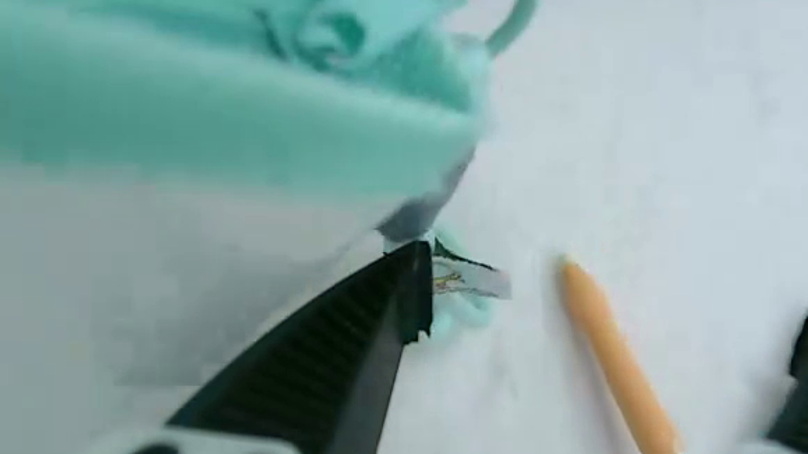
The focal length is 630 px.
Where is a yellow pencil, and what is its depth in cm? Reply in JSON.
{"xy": [622, 379], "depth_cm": 19.5}
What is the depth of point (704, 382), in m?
0.21
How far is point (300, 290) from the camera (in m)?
0.19
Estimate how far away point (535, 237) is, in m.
0.22
